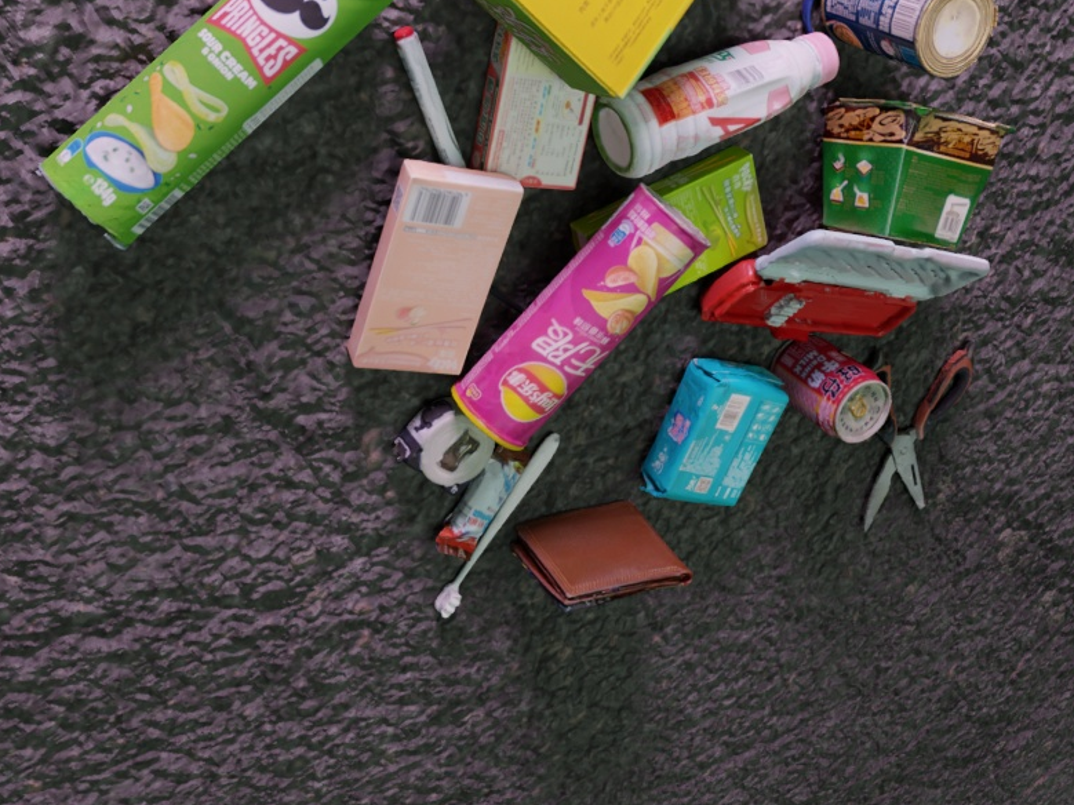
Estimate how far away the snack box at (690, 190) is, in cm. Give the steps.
Edges: (574, 246), (753, 160)
Physical size across the line of sight: about 15.6 cm
Size in pixels = sqrt((753 - 574)^2 + (246 - 160)^2) = 199 px
Focal length: about 1270 px
Depth = focal length * physical size / size in pixels = 1270 * 15.6 / 199 = 99.6 cm
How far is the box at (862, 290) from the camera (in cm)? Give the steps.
Edges: (714, 279), (977, 279)
Physical size across the line of sight: about 21.6 cm
Size in pixels = 977 - 714 = 263 px
Depth = focal length * physical size / size in pixels = 1270 * 21.6 / 263 = 104.3 cm
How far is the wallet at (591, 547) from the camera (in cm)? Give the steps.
Edges: (512, 542), (691, 578)
Physical size across the line of sight: about 15.1 cm
Size in pixels = sqrt((691 - 512)^2 + (578 - 542)^2) = 183 px
Depth = focal length * physical size / size in pixels = 1270 * 15.1 / 183 = 104.8 cm
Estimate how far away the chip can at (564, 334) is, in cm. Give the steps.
Edges: (677, 211), (479, 428)
Physical size across the line of sight: about 21.6 cm
Size in pixels = sqrt((677 - 479)^2 + (428 - 211)^2) = 294 px
Depth = focal length * physical size / size in pixels = 1270 * 21.6 / 294 = 93.3 cm
